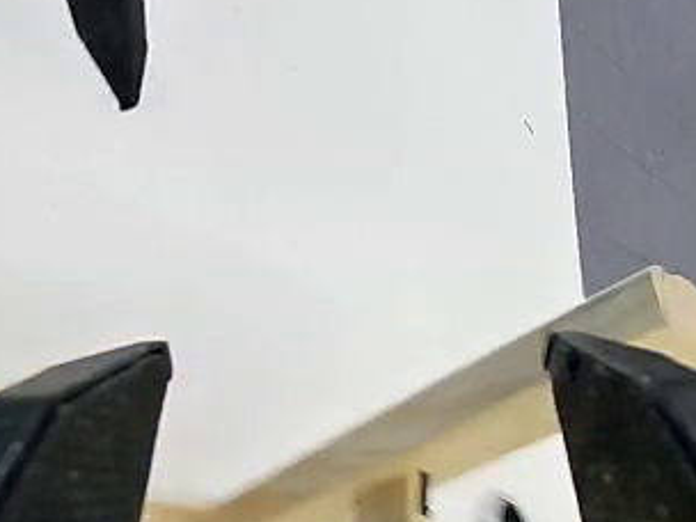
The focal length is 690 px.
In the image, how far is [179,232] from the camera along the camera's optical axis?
353 millimetres

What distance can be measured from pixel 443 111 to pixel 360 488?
38.8 centimetres

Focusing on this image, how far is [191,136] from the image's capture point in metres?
0.38

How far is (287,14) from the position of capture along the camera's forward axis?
466 millimetres

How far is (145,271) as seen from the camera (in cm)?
33.4

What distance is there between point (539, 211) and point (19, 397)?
534 mm

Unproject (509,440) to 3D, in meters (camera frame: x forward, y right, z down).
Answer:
(0.187, 0.044, 0.049)

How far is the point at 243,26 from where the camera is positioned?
0.44 m

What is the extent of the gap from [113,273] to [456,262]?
241 millimetres

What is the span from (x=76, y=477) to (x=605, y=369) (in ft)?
0.20

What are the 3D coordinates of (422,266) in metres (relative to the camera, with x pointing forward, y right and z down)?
(0.456, 0.049, 0.004)

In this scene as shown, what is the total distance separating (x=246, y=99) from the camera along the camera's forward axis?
0.41 meters

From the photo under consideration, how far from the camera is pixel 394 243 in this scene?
44.9 centimetres

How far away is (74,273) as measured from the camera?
31.3 centimetres

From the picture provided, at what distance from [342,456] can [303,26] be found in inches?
13.46

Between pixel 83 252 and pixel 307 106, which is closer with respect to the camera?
pixel 83 252

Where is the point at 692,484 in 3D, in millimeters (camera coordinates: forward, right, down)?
(60, 31, 20)

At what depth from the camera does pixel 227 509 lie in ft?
0.81

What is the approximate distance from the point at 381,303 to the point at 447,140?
0.17 meters
